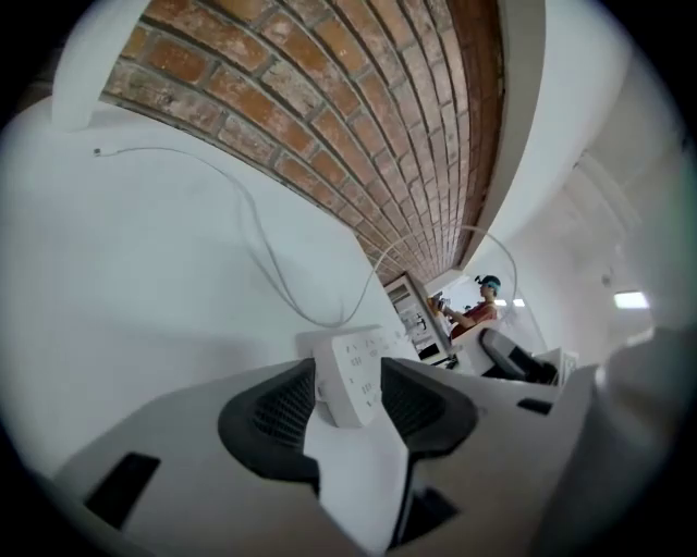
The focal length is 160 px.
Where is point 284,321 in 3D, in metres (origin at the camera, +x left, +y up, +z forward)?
(0.065, -0.041, 0.155)

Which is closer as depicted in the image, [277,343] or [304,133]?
[277,343]

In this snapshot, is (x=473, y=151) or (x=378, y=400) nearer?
(x=378, y=400)

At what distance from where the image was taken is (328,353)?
0.13 meters

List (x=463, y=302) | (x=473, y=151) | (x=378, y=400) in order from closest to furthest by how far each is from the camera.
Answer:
(x=378, y=400)
(x=473, y=151)
(x=463, y=302)

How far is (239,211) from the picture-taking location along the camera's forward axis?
0.18 meters

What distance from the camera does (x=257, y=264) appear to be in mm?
164

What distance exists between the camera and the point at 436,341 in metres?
1.22

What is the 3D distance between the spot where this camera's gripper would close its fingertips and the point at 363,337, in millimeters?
76

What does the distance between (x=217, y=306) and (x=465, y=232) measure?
1599mm

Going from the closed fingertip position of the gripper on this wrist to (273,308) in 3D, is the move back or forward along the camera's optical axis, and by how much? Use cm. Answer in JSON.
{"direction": "forward", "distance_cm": 4.3}

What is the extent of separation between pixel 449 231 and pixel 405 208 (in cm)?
62.0

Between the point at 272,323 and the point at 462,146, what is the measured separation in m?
0.73

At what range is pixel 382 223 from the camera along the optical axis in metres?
0.64

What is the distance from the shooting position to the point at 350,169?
37.1 centimetres

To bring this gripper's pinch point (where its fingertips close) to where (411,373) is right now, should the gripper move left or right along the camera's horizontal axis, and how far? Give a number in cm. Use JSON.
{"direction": "right", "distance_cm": 2.2}

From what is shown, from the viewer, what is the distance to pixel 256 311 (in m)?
0.14

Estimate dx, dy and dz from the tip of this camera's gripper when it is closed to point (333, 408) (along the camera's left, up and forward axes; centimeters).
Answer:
(2.2, -5.6, 0.9)

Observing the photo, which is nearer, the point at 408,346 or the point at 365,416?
the point at 365,416

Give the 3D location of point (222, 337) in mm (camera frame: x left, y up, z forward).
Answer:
(94, -43, 100)

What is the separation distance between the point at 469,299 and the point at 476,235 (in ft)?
6.68

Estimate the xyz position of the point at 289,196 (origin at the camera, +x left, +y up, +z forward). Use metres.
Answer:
(0.131, 0.182, 0.321)

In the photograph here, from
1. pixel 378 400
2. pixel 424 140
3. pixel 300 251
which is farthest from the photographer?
pixel 424 140

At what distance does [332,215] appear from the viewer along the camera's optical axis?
49.1cm

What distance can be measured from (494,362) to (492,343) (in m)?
0.02

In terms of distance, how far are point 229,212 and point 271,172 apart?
20.0 cm

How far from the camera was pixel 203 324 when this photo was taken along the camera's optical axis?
0.09 meters
